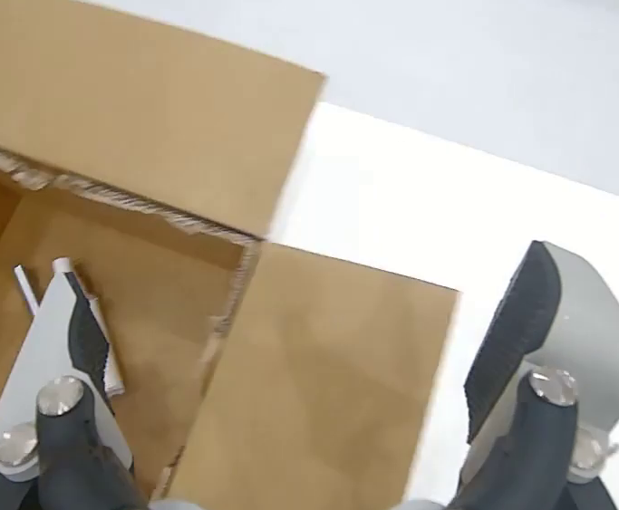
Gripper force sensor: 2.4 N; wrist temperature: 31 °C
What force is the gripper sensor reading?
2.4 N
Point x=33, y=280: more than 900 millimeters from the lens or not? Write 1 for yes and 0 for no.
0
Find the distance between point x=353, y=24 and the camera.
Looks like 1209 millimeters.
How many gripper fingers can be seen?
Two
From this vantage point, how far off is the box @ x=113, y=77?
It's about 296 millimeters away.
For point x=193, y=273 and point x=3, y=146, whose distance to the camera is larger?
It would be point x=193, y=273.
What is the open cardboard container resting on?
A white surface
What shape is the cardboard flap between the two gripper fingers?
It is roughly rectangular with straight edges.
